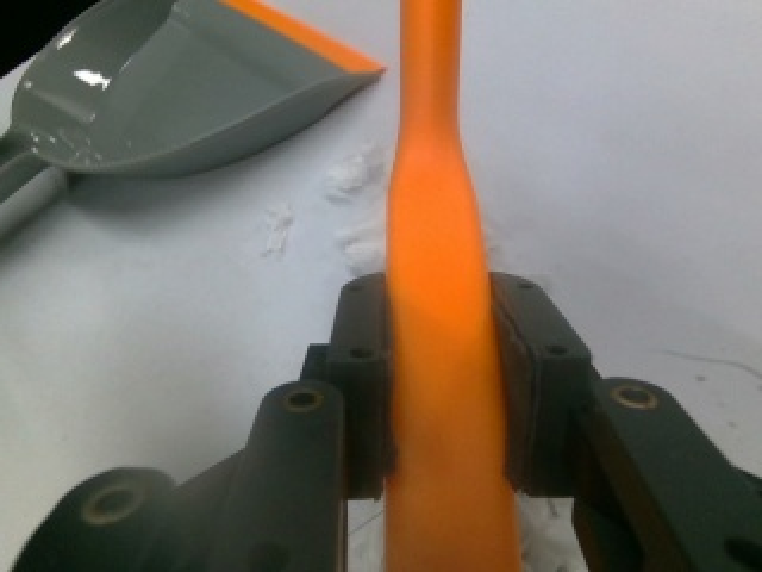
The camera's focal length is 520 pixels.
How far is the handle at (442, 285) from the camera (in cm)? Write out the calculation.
True size ≈ 1.9 cm
Endpoints: (386, 285), (491, 285)
Apparent size = 491 - 386 = 105 px
Distance from the camera = focal length * true size / apparent size = 520 * 1.9 / 105 = 9.4 cm
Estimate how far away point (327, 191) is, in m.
0.23
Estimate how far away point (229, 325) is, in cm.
20.4
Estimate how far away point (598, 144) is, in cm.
20.0
